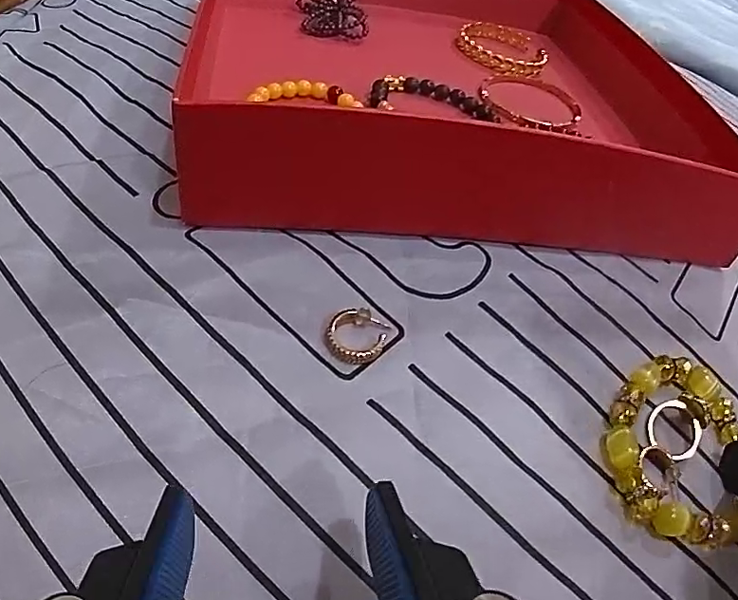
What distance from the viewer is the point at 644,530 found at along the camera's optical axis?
15.0 centimetres

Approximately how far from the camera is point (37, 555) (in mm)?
113

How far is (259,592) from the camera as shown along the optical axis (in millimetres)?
121

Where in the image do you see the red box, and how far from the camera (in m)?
(466, 184), 0.187 m

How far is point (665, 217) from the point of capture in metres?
0.207

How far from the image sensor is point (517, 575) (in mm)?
135

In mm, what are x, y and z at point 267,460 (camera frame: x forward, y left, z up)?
(143, 25, -41)

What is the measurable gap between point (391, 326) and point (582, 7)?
11.73 inches

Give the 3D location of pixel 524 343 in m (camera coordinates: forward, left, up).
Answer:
(0.184, -0.050, -0.013)

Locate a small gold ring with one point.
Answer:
[351, 336]

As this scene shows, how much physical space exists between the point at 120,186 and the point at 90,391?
8.8cm

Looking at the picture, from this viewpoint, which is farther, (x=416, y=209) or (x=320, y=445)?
(x=416, y=209)

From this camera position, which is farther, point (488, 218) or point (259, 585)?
point (488, 218)

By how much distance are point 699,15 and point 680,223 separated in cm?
44.4

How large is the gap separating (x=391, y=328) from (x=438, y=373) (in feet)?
0.065

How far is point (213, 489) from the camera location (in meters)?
0.135

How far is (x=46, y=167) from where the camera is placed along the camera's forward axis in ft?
0.655

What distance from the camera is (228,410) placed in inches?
5.90

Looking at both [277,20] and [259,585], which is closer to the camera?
[259,585]
